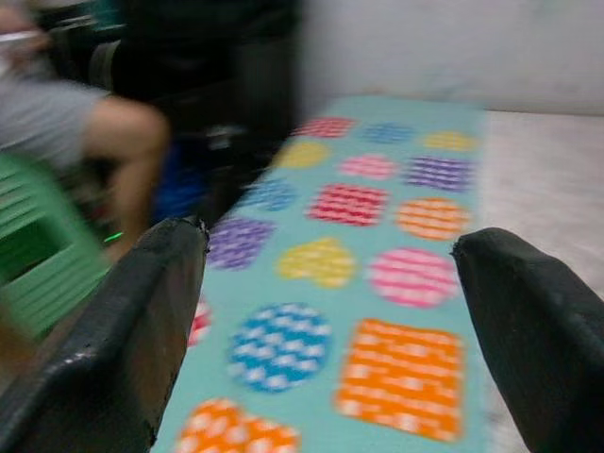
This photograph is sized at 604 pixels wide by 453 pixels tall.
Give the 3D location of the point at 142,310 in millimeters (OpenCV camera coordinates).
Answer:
(-26, 14, 62)

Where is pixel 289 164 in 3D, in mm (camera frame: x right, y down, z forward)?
(-32, -137, 893)

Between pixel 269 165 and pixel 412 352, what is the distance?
2.042 ft

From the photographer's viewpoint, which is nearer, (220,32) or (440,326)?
(440,326)

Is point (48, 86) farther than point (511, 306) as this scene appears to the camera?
Yes

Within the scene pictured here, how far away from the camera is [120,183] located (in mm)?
923

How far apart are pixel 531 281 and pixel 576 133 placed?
3.571 feet

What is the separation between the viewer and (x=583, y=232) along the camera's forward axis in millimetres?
646

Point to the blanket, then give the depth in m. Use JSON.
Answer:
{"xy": [377, 273], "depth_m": 0.593}

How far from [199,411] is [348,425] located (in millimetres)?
167

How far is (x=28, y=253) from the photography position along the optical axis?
913mm

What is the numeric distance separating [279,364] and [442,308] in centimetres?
23.3

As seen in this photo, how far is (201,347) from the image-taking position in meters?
0.507

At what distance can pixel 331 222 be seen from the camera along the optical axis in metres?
0.707

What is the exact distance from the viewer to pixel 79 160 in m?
0.890

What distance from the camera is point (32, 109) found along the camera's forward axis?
32.29 inches

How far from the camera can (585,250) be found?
607 mm

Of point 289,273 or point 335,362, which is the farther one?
point 289,273
